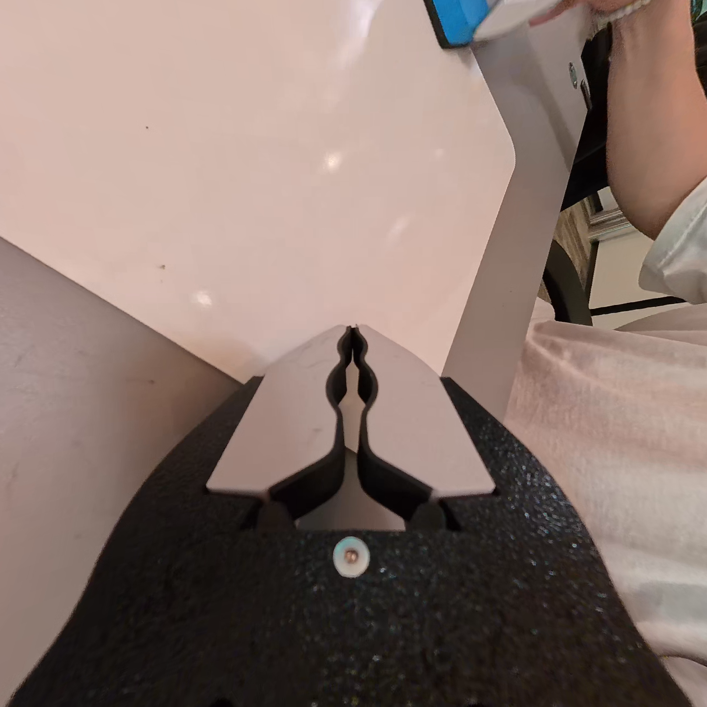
[INFO] the blue eraser @ (457,23) depth value: 8.0 inches
[INFO] the surface at (214,24) depth estimate: 4.6 inches
[INFO] the table @ (76,382) camera range: 3.4 inches
